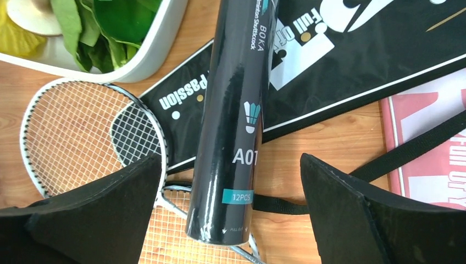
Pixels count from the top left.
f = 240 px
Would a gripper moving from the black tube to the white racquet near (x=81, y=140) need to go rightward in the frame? No
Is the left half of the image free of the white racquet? No
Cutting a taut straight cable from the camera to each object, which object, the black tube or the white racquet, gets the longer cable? The white racquet
